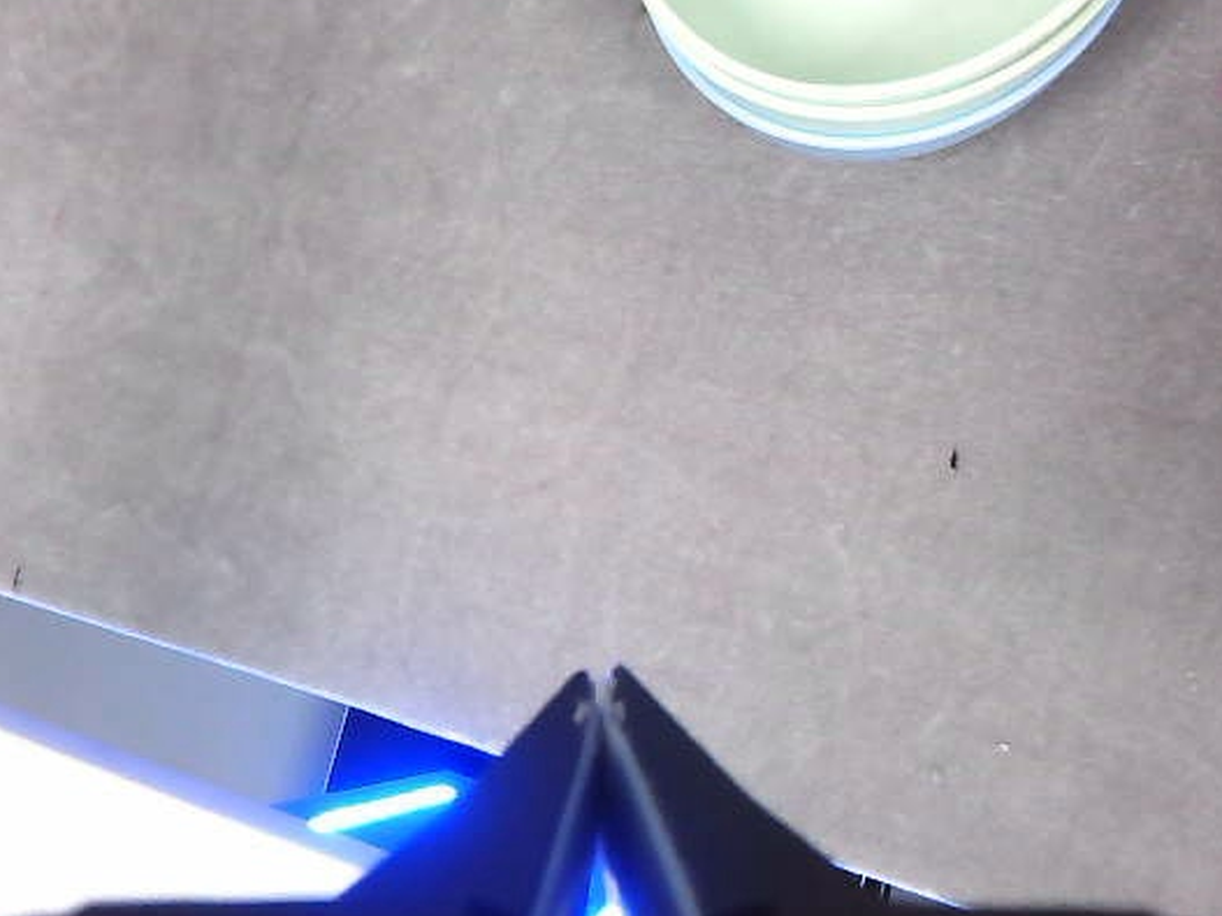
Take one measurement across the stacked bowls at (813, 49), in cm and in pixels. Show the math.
Actual size ≈ 10.8 cm
Endpoints: (666, 49), (1086, 49)
Apparent size = 1086 - 666 = 420 px
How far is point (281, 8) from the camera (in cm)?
39.2
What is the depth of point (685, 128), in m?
0.348
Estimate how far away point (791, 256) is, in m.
0.336
